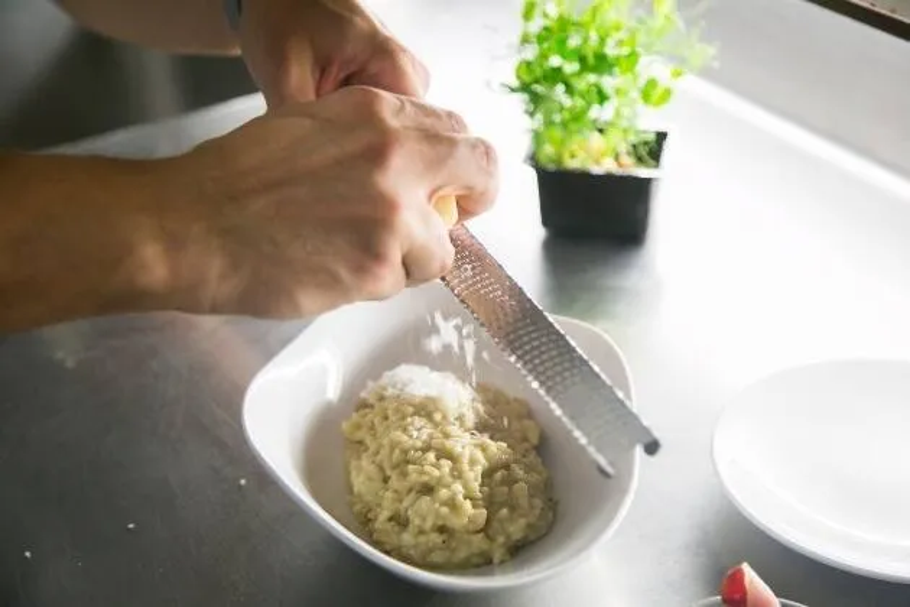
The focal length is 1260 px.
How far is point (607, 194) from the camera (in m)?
0.930
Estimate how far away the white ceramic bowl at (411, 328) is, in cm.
75.4
